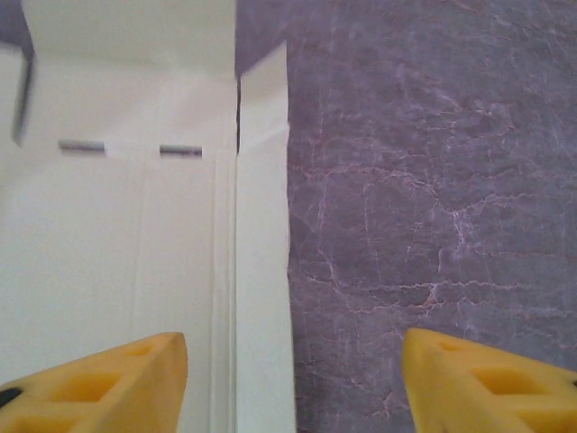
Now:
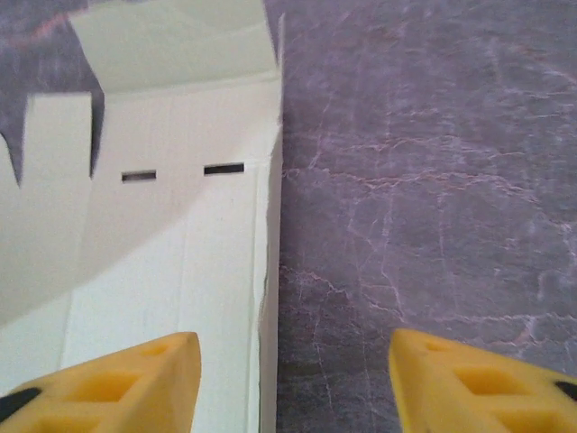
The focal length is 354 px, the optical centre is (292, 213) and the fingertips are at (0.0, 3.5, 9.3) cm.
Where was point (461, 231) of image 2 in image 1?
[381, 215]
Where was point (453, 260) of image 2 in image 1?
[376, 239]
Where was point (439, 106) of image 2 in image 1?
[362, 113]
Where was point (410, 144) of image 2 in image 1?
[340, 142]
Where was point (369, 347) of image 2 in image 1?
[308, 316]
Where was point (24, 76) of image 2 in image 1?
out of view
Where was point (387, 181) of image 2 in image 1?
[321, 171]
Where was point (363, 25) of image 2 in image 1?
[299, 37]
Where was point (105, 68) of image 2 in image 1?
[46, 27]
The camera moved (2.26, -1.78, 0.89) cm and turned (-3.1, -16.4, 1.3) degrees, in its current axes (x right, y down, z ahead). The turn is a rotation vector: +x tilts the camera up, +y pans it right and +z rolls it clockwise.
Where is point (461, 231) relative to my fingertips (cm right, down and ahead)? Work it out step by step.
Same point in image 1: (381, 215)
Lens distortion: small
Without the rotation = (381, 215) rotated by (3.1, 16.4, -1.3) degrees = (501, 191)
Disparity in x = 501 - 461 = 40 px
Pixels from centre = 501 - 292 = 209 px
Depth = (focal length * move right - pixels from centre * move ahead) / disparity = (354 * 2.26 - 209 * 0.89) / 40 = (800.04 - 186.01) / 40 = 614.03 / 40 = 15.4 cm
Right of the camera = (x - centre x) * depth / focal length = (461 - 292) * 15.4 / 354 = 7.4 cm
Down from the camera = (y - centre y) * depth / focal length = (231 - 213) * 15.4 / 354 = 0.8 cm
Offset = (right, down, depth) - fingertips = (7.4, 0.8, 15.4) - (0.0, 3.5, 9.3) = (7.4, -2.7, 6.1) cm
If I closed now, would that point be between the fingertips? no
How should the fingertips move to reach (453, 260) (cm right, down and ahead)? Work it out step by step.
Same point in image 1: (376, 239)
Lens distortion: small
Without the rotation = (376, 239) rotated by (3.1, 16.4, -1.3) degrees = (494, 218)
Disparity in y = 218 - 260 = -42 px
Pixels from centre = 218 - 213 = 5 px
Depth = (focal length * move down - pixels from centre * move ahead) / disparity = (354 * (-1.78) - 5 * 0.89) / (-42) = (-630.12 - 4.45) / (-42) = -634.57 / (-42) = 15.1 cm
Right of the camera = (x - centre x) * depth / focal length = (453 - 292) * 15.1 / 354 = 6.9 cm
Down from the camera = (y - centre y) * depth / focal length = (260 - 213) * 15.1 / 354 = 2.0 cm
Offset = (right, down, depth) - fingertips = (6.9, 2.0, 15.1) - (0.0, 3.5, 9.3) = (6.9, -1.5, 5.8) cm
If I closed now, would that point be between the fingertips? no
